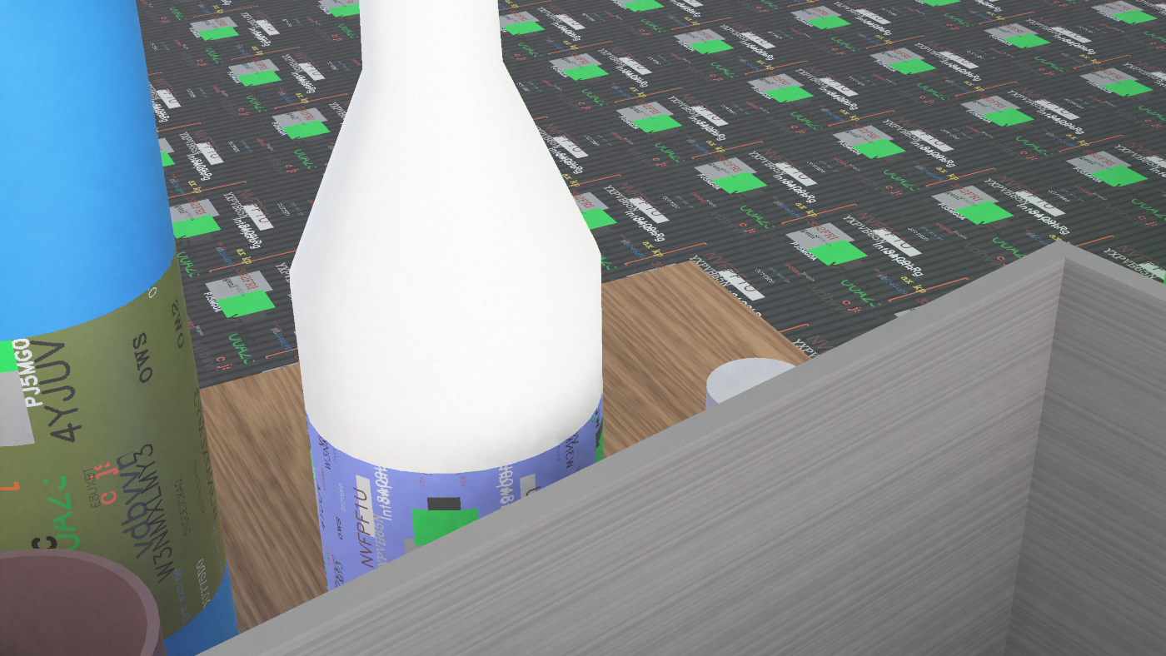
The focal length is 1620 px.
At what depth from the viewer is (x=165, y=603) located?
49.2 centimetres

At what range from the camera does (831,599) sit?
16.52 inches

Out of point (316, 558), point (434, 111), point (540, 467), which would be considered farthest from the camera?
point (316, 558)

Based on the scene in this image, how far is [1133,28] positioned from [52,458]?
2665 mm

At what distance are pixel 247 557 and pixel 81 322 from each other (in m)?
0.18

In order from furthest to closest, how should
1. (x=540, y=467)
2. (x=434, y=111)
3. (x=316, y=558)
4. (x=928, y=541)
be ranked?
(x=316, y=558)
(x=928, y=541)
(x=540, y=467)
(x=434, y=111)

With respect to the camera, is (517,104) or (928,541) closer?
(517,104)

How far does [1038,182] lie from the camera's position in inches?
90.10

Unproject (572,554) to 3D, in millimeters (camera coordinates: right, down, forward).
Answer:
(-2, 48, 345)

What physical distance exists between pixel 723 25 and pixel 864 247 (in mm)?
854

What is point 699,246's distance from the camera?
2.14m

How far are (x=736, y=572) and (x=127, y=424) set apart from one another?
18.2 centimetres

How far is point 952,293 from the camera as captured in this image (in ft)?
1.35

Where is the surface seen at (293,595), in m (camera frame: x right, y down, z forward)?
(-0.103, 0.095, 0.575)

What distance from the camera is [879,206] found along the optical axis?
7.327 ft

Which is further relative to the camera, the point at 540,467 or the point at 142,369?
the point at 142,369

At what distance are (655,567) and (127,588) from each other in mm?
143

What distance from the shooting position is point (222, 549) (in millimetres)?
523

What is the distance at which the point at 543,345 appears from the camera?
14.72 inches

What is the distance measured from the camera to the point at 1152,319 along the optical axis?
41.1cm

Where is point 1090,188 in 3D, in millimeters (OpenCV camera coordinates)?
(712, -196, 2270)

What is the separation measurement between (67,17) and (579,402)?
0.16 meters

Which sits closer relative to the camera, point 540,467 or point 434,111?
point 434,111
